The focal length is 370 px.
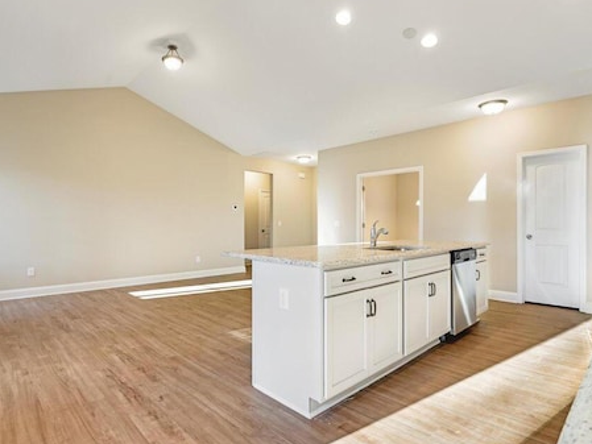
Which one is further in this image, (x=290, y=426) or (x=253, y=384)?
(x=253, y=384)

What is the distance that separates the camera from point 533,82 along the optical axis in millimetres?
4030

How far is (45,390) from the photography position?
8.26 ft

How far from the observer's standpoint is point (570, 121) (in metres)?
4.69

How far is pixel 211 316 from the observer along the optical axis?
4.44 metres

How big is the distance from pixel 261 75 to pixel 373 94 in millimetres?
1559

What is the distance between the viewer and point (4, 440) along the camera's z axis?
1958 mm

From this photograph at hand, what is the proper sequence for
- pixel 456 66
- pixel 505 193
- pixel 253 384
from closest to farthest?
pixel 253 384 → pixel 456 66 → pixel 505 193

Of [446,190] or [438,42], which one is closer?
[438,42]

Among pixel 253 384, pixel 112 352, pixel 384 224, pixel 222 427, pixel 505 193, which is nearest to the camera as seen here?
pixel 222 427

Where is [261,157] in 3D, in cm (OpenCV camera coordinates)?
(-81, -151, 861)

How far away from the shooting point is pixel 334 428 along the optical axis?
209 cm

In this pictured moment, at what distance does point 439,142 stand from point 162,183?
4917 millimetres

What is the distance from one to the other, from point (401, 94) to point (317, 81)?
43.2 inches

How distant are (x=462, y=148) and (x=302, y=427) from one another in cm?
482

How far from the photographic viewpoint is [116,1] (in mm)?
3666

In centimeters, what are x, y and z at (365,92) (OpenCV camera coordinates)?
(91, -169, 488)

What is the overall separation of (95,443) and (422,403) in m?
1.93

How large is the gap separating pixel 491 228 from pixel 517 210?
0.42 m

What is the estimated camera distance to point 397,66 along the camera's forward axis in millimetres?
4263

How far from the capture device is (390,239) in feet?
26.5

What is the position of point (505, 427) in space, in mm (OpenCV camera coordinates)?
(1180, 1162, 2120)

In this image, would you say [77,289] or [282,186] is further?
[282,186]
